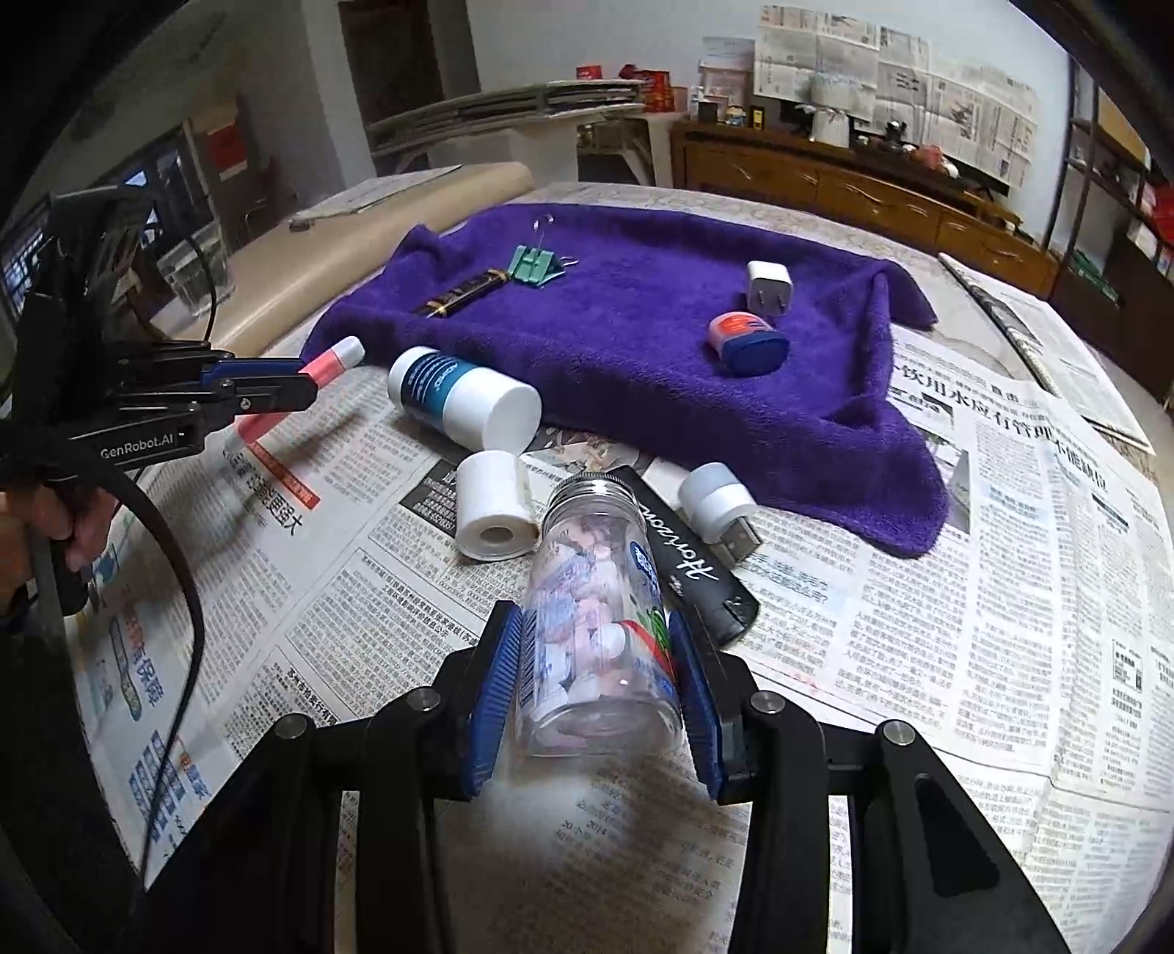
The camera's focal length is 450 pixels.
Q1. Where along the depth axis is the black case, counting from the camera (cm)? Roughly is fine.
A1. 15 cm

Q2. Distance of the newspaper-covered counter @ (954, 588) from the lens (cm)? Roughly is fine.
A2. 14 cm

Q3. Could you tell me how long the white plastic roll is in the real world (cm)? Roughly is fine.
A3. 4 cm

